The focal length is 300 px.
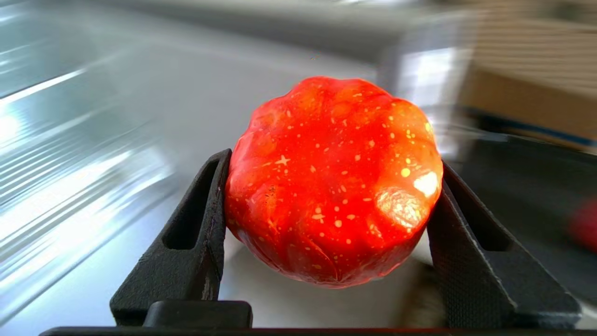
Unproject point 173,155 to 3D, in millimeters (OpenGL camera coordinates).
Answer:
(-246, 27, -581)

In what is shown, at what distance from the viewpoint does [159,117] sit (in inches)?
20.07

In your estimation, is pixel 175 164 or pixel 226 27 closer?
pixel 226 27

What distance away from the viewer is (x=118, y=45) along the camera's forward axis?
1.410 feet

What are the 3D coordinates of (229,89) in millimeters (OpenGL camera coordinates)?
(-84, 95, -359)

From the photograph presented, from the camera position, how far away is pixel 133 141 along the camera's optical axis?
24.51 inches

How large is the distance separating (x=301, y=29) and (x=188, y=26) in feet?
0.473

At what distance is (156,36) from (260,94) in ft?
0.528

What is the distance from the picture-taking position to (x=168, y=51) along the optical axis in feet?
1.229

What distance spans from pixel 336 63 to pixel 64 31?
49.3cm

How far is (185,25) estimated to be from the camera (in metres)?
0.325

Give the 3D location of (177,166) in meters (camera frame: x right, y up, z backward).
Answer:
(-0.248, 0.005, -0.604)

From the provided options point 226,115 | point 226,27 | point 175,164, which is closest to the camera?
point 226,27

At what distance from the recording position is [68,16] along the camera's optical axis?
452 millimetres

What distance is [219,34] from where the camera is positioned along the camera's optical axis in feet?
0.996

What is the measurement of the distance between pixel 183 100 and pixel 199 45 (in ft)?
0.408

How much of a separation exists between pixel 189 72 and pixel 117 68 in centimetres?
18.0

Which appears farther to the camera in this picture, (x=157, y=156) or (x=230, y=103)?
(x=157, y=156)

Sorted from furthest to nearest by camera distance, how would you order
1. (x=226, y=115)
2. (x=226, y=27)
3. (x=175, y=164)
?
(x=175, y=164)
(x=226, y=115)
(x=226, y=27)

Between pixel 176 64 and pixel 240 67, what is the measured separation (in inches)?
4.61

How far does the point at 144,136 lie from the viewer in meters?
0.588

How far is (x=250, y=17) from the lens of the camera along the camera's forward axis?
27.1 centimetres

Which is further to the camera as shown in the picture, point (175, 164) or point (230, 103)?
point (175, 164)
